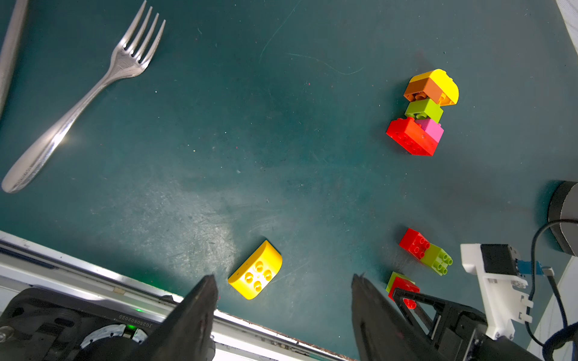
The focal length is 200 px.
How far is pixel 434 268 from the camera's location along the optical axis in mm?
301

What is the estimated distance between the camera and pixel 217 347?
9.82 inches

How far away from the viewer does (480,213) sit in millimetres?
375

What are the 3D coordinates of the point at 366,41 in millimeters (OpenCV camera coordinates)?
(104, -162, 261)

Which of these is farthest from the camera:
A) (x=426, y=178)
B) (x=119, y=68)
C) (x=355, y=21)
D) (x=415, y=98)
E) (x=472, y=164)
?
(x=472, y=164)

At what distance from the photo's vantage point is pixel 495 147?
0.367m

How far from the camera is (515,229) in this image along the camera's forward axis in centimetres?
41.9

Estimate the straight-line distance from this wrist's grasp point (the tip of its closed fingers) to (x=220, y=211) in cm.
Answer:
15.5

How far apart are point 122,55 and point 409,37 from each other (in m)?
0.344

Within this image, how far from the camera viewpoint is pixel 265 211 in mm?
247

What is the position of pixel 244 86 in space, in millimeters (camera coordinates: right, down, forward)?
(-45, -91, 223)

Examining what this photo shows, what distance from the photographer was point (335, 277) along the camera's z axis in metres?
0.291

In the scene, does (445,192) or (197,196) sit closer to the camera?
(197,196)

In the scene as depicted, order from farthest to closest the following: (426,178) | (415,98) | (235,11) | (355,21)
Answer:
(426,178)
(415,98)
(355,21)
(235,11)

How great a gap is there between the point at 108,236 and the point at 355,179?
0.289 meters

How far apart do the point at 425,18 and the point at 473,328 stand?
1.189 ft

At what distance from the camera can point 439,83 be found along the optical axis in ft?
0.858

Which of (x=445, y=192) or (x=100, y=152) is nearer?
(x=100, y=152)

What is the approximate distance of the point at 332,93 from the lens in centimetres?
25.5

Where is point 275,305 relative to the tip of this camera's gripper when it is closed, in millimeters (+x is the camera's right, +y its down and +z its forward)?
(-15, 111, 171)

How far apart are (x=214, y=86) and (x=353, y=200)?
0.726 feet

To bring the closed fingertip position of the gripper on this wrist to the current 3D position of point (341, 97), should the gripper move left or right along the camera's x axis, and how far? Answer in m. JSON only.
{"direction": "right", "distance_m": 0.071}

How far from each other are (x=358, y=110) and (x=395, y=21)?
12.3 cm

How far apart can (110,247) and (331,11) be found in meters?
0.343

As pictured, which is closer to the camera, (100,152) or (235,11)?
(100,152)

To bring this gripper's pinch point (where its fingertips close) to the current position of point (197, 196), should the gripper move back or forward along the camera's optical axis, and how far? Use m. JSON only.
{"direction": "forward", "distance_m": 0.126}

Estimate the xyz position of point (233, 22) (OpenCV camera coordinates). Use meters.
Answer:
(-0.055, -0.149, 0.211)
